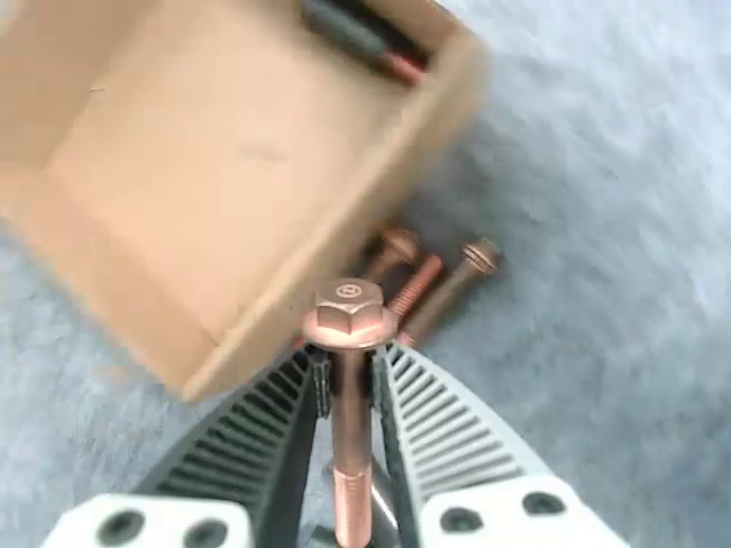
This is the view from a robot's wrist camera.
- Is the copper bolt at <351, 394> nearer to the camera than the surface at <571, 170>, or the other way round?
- the copper bolt at <351, 394>
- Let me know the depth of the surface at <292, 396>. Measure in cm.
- 11.3 cm
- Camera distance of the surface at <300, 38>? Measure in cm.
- 22.2 cm
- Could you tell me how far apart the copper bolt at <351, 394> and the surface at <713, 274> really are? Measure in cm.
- 14.6 cm
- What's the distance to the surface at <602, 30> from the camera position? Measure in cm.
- 19.7 cm
